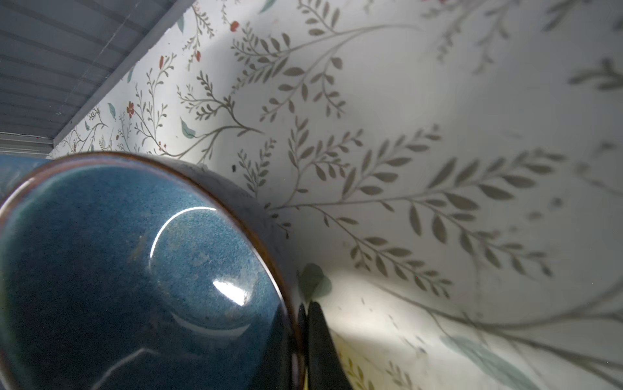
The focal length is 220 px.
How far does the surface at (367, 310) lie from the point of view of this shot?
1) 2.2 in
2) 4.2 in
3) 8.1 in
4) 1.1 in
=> 2
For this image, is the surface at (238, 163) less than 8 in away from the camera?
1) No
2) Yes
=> 2
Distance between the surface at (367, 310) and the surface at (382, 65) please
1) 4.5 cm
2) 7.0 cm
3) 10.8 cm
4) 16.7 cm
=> 3
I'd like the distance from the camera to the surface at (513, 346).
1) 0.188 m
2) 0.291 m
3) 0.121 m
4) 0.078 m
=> 4
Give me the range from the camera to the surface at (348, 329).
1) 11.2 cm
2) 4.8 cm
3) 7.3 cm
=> 1
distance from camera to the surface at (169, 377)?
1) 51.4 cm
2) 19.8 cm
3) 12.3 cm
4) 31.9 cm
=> 3
